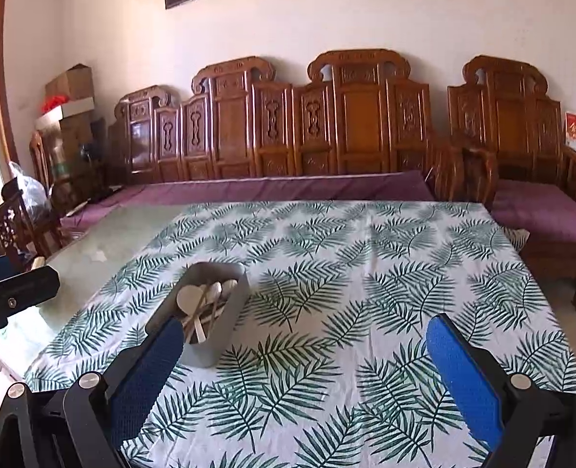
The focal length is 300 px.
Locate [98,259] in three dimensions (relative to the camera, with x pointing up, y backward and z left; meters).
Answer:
(-0.074, -0.749, 0.552)

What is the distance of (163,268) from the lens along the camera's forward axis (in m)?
0.673

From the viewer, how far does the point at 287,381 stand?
1.241 feet

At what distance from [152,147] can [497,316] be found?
198.4 centimetres

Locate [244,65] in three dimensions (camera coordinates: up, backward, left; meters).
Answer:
(0.921, -1.455, 0.250)

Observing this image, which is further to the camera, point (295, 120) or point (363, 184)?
point (295, 120)

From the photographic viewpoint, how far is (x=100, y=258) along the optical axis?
75.9cm

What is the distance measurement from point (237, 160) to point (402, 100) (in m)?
0.938

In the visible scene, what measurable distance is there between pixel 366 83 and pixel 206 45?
37.77 inches

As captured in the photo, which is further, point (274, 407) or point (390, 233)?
point (390, 233)

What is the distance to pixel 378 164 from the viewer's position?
1.418 m

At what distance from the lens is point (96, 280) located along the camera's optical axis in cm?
65.4

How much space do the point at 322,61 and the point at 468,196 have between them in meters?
0.986

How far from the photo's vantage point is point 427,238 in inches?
25.69

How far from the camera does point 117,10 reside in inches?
56.83

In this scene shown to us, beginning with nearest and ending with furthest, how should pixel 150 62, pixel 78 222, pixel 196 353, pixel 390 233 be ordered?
pixel 196 353 < pixel 390 233 < pixel 78 222 < pixel 150 62

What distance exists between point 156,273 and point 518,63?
5.960 feet

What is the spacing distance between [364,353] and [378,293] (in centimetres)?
14.0

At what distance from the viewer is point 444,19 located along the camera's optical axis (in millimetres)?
1082

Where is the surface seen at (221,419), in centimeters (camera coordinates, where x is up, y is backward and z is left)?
(-24.0, -32.9, 8.9)

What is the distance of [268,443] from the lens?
0.295m

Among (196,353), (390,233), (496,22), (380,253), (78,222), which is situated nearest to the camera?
(196,353)

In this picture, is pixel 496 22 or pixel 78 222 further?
pixel 78 222
